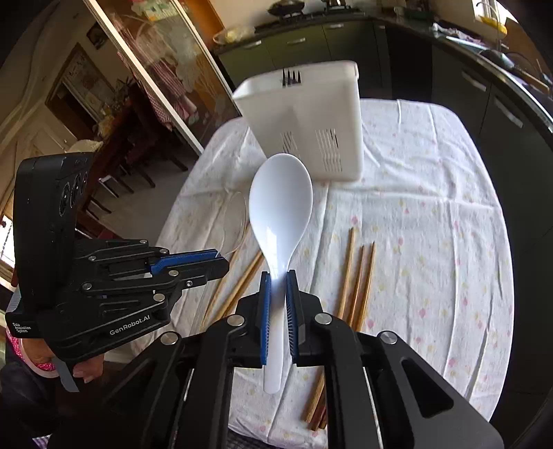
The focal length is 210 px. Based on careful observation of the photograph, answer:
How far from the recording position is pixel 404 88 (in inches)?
37.87

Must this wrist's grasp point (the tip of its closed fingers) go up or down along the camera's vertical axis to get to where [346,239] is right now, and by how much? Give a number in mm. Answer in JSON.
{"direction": "up", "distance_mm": 22}

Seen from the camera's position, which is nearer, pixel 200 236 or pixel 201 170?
pixel 200 236

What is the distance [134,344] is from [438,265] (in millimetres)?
465

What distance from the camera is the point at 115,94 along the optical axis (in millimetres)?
1637

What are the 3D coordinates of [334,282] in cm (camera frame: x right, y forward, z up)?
(6.8, 23.0, -6.2)

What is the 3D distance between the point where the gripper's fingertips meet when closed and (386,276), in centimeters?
15.0

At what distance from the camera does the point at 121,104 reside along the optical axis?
149.0 cm

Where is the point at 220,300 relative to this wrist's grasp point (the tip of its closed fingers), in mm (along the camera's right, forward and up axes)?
(-74, 139, -60)

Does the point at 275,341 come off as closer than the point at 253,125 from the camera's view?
Yes

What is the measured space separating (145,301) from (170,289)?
1.9 centimetres

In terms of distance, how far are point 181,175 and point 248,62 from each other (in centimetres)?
118.3

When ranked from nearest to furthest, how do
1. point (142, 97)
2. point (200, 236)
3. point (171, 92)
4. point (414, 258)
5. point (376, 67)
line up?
1. point (414, 258)
2. point (200, 236)
3. point (171, 92)
4. point (142, 97)
5. point (376, 67)

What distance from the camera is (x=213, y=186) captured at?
0.389 meters

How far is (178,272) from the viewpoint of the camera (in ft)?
0.409

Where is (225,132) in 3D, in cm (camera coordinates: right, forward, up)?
(-12.4, 49.0, 24.2)

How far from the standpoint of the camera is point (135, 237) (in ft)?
5.418

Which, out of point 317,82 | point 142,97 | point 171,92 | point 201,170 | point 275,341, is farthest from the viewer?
point 142,97

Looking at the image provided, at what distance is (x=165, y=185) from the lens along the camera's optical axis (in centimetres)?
185.1

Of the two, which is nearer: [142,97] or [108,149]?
[142,97]

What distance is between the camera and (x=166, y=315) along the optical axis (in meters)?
0.093

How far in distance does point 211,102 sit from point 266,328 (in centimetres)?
161.8

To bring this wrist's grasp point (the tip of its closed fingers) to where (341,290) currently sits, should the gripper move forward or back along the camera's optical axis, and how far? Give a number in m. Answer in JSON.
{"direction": "forward", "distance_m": 0.093}

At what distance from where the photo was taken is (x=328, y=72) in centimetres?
20.2

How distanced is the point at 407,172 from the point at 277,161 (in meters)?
0.241

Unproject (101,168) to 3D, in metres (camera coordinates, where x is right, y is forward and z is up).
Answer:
(-1.408, 1.258, 0.486)

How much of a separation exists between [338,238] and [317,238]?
0.088 feet
